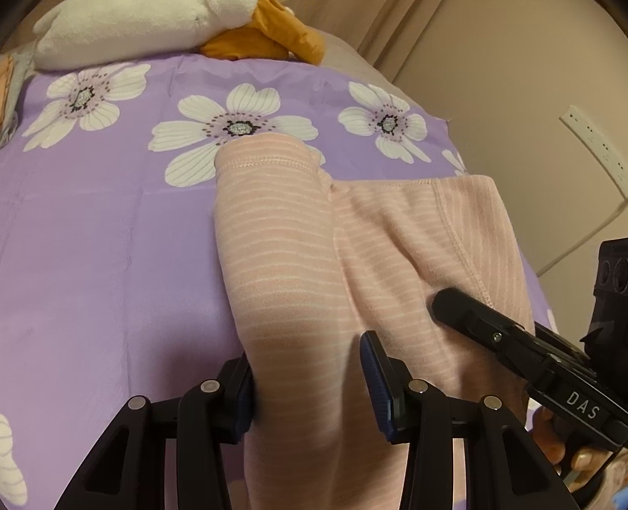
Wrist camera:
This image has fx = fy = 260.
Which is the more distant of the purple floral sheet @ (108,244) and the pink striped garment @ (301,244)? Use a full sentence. Given the purple floral sheet @ (108,244) and the pink striped garment @ (301,244), the farther one from the lens is the purple floral sheet.
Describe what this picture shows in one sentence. Black gripper jaws reach toward a pale pink striped garment above a bed with a purple sheet patterned with large white flowers, while another black tool marked "DAS" touches the garment from the right.
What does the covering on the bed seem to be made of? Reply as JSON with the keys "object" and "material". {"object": "bed covering", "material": "fabric"}
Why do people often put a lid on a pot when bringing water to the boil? A lid traps heat and steam, so the water boils sooner.
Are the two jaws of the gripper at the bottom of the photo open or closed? The gripper's jaws are open.
